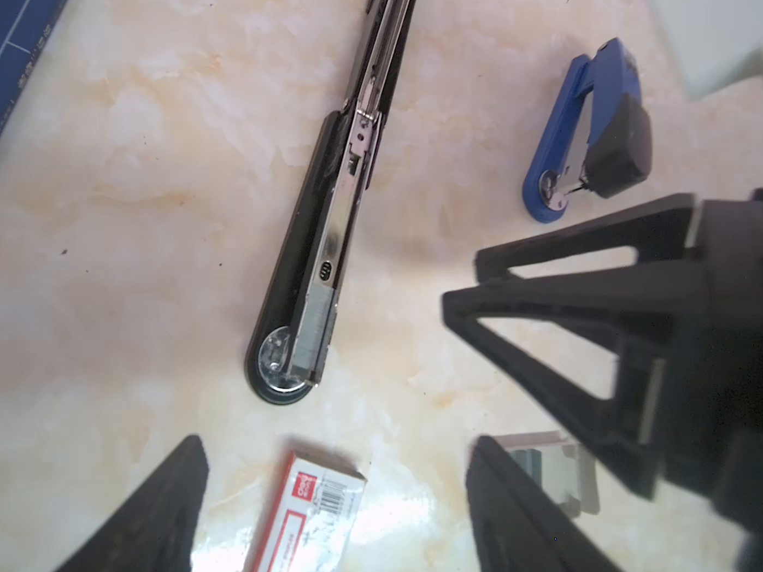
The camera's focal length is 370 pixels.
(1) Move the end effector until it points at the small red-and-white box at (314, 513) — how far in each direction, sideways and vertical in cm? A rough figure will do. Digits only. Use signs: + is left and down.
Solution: 1, 9
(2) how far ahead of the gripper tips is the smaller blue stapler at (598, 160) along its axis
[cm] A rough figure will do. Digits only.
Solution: 16
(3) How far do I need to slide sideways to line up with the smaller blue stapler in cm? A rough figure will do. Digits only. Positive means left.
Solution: -16
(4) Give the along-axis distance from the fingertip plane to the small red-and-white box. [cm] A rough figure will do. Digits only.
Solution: 4
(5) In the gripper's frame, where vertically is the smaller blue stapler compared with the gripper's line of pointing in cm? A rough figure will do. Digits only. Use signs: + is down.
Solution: -3
